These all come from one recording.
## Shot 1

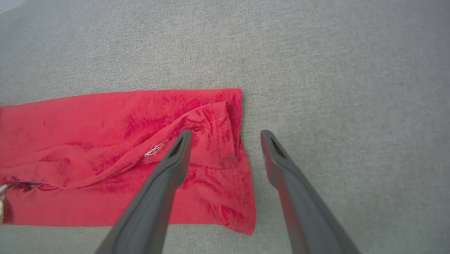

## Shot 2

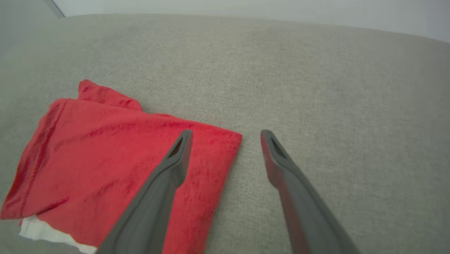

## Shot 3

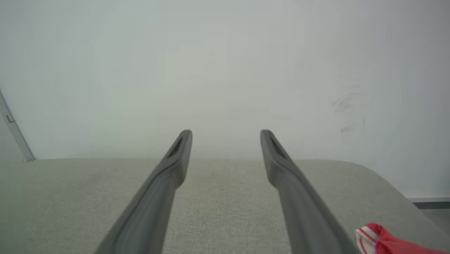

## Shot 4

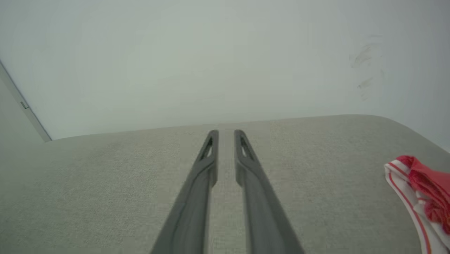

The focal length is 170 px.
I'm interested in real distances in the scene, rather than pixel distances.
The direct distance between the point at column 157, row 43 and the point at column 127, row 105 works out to twenty-eight centimetres.
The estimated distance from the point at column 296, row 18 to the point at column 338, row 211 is fifty centimetres.
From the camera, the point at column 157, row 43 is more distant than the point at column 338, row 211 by thirty-six centimetres.
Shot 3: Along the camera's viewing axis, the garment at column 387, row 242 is twenty centimetres out.
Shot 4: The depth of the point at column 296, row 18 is forty-eight centimetres.
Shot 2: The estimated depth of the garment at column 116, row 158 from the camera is seventeen centimetres.
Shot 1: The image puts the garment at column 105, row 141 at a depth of eighteen centimetres.
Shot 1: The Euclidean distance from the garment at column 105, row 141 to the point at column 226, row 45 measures seventeen centimetres.
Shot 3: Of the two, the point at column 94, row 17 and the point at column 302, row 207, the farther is the point at column 94, row 17.
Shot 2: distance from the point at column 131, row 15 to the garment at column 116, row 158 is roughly forty-four centimetres
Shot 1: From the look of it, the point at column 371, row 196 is fourteen centimetres from the camera.
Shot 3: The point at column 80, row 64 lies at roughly sixty centimetres from the camera.
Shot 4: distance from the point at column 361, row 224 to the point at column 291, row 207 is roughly eight centimetres
